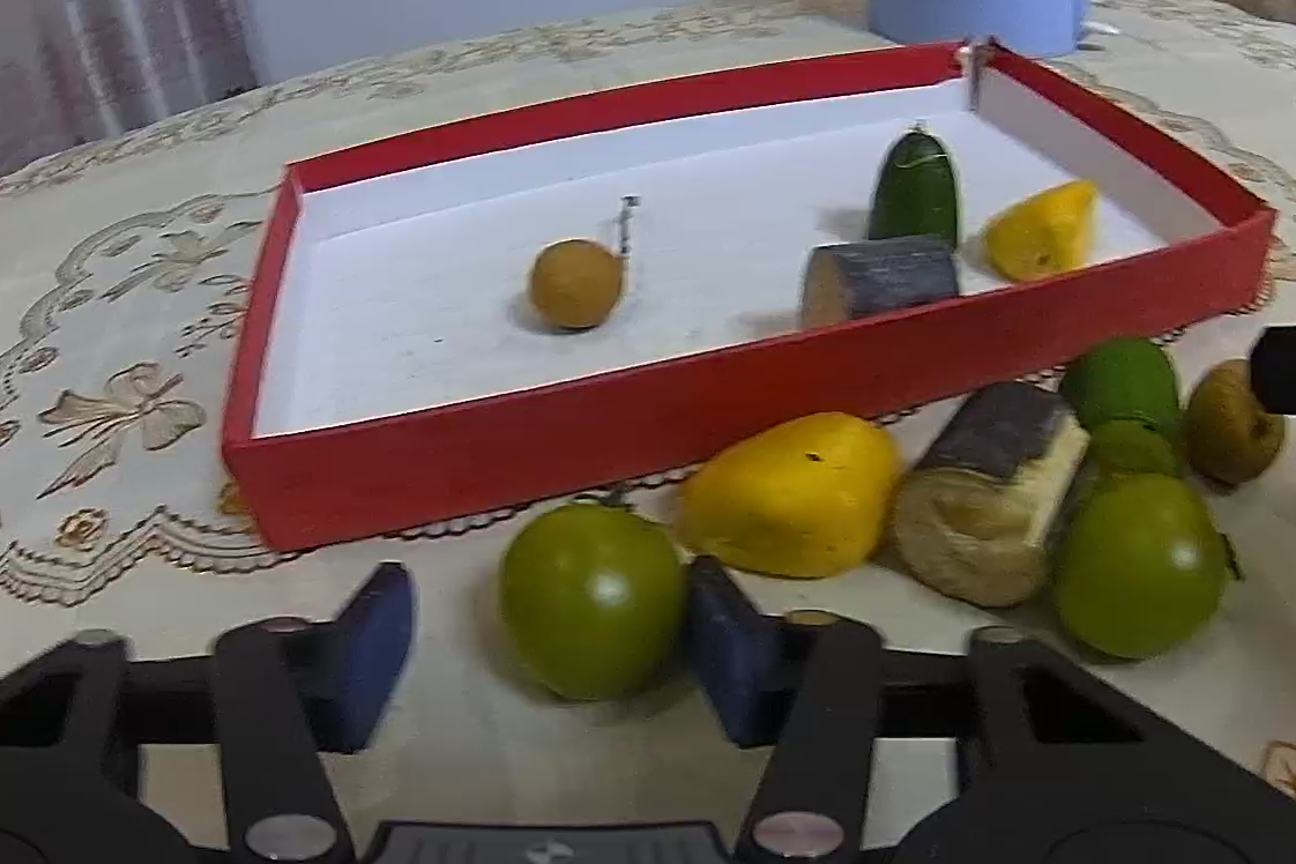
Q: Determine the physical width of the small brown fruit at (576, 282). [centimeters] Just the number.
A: 2.7
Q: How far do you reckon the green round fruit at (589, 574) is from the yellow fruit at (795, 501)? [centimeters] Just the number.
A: 4.6
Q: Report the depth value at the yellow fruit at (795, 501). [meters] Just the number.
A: 0.163
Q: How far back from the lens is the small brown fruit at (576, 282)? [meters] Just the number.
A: 0.244
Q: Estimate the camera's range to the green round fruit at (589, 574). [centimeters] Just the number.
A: 14.5
